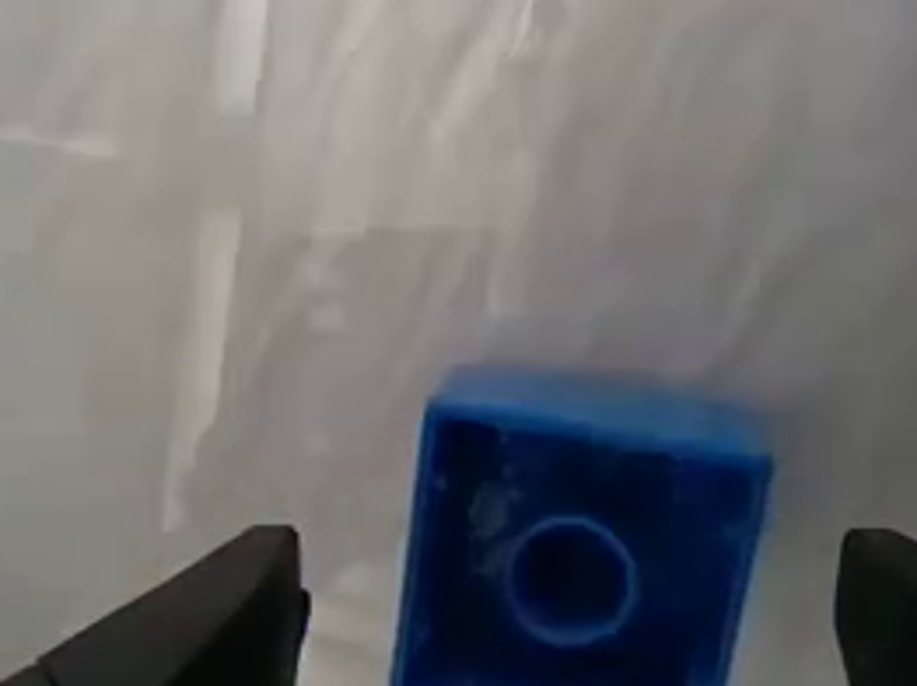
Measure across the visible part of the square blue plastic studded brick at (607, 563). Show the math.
Actual span: about 3.2 cm
Edge pixels: (411, 526), (744, 590)
Span in the image = sqrt((744 - 411)^2 + (590 - 526)^2) = 339 px
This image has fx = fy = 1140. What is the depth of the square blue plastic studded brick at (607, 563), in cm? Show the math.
Distance = focal length * actual span / span in the image = 1140 * 3.2 / 339 = 10.8 cm
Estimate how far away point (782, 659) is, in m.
0.126
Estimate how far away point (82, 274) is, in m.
0.129
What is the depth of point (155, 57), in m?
0.122
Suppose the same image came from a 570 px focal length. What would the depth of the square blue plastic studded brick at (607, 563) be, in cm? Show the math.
Distance = focal length * actual span / span in the image = 570 * 3.2 / 339 = 5.4 cm
